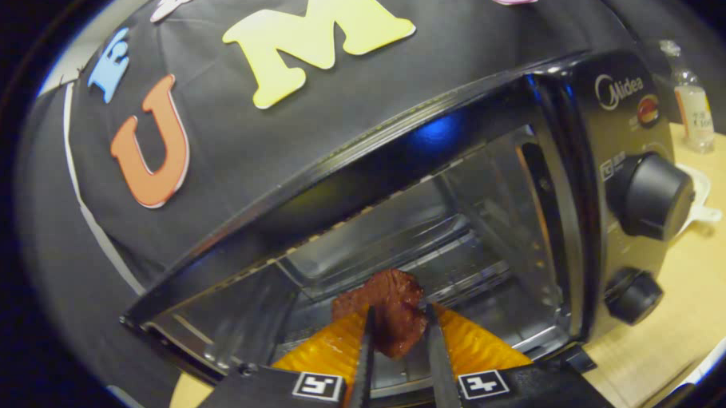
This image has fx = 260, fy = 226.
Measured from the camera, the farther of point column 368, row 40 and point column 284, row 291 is point column 368, row 40.
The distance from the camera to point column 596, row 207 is 5.4 centimetres.
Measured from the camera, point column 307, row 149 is 45.8 centimetres away.
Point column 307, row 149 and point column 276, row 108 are 11.6 centimetres apart.
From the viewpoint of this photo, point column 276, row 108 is 44.1 centimetres away.
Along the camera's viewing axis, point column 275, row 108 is 44.2 centimetres out.
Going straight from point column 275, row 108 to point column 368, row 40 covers 23.5 centimetres.
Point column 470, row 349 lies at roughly 8.0 centimetres from the camera.
